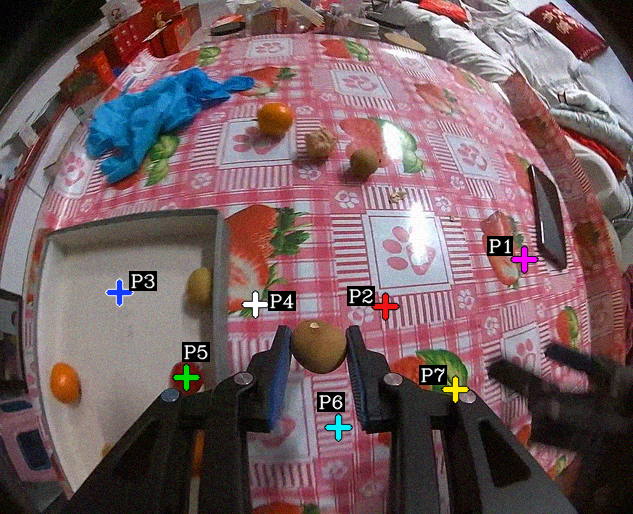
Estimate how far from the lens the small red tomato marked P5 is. 12.8 centimetres.
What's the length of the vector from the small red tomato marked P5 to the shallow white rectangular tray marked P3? 9.7 centimetres.
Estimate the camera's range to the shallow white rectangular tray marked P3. 15.1 centimetres.
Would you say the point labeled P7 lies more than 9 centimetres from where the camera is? Yes.
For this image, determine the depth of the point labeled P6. 14.9 centimetres.
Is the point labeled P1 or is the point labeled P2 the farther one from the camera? The point labeled P1.
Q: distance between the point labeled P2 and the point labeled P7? 9.6 centimetres.
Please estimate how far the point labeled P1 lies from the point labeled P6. 25.8 centimetres.
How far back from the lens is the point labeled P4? 16.8 centimetres.
